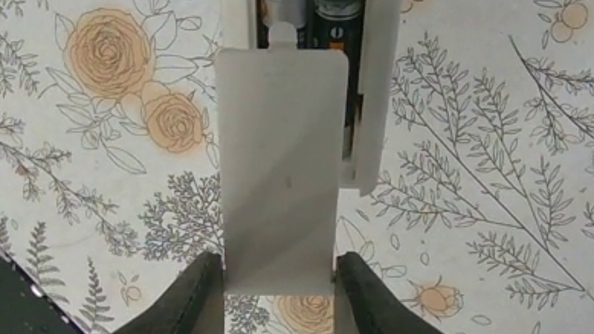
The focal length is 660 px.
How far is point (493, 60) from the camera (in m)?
0.265
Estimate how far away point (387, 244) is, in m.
0.297
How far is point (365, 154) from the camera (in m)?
0.154
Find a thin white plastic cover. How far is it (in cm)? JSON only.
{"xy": [283, 84], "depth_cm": 12.1}
